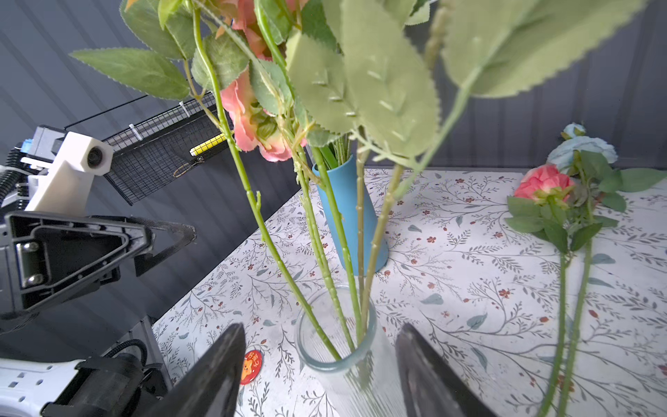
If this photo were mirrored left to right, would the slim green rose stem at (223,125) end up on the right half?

yes

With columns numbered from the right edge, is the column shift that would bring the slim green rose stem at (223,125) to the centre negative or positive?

negative

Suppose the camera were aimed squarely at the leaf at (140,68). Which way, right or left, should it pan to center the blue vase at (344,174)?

right

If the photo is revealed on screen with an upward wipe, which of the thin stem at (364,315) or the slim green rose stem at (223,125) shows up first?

the thin stem

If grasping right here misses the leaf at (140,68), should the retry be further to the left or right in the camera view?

left

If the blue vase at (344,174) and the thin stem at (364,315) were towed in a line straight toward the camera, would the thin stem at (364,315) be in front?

yes

